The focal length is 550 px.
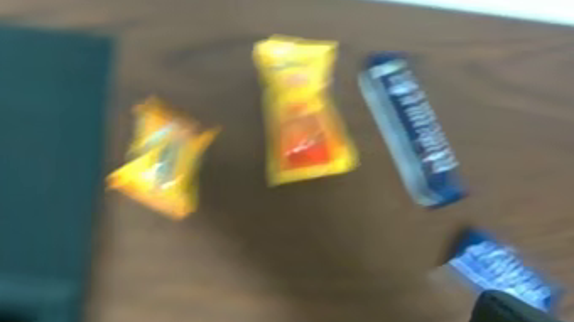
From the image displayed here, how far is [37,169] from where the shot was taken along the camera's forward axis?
1.188 feet

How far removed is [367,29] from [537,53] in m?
0.186

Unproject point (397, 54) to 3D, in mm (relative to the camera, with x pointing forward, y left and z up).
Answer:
(553, -104, 104)

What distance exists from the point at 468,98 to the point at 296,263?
0.248m

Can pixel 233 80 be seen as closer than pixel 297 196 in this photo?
No

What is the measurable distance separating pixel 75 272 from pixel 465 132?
1.234 feet

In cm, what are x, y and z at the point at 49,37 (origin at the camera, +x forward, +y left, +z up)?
(44.6, 20.6, 10.7)

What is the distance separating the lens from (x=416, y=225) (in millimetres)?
480

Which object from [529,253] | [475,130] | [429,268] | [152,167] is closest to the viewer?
[152,167]

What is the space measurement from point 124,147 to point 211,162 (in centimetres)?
7.2

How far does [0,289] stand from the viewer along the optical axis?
28.7 cm

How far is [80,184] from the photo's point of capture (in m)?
0.364

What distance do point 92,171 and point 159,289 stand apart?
0.324 feet

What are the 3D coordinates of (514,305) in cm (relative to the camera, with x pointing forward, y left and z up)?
(9.4, -3.5, -2.3)

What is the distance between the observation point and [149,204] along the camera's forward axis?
1.361 feet

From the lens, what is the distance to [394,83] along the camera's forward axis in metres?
0.512

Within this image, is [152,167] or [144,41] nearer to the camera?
[152,167]

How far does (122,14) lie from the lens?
1.574ft

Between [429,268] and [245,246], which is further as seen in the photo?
[429,268]

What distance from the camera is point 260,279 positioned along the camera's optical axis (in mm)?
419

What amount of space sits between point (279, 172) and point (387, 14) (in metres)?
0.224

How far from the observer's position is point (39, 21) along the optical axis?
1.481 feet

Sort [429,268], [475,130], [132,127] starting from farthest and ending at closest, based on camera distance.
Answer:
1. [475,130]
2. [429,268]
3. [132,127]
